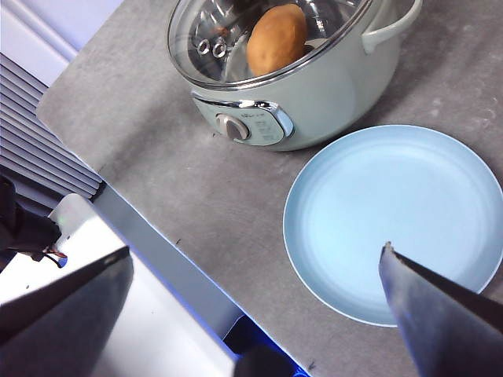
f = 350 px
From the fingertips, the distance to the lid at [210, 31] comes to 39 centimeters.
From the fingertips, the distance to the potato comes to 32 centimeters.
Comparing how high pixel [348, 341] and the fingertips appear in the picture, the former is lower.
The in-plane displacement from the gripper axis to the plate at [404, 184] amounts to 15 centimeters right and 6 centimeters down.
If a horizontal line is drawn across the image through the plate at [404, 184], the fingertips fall below it.
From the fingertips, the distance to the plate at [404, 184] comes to 27 centimeters.
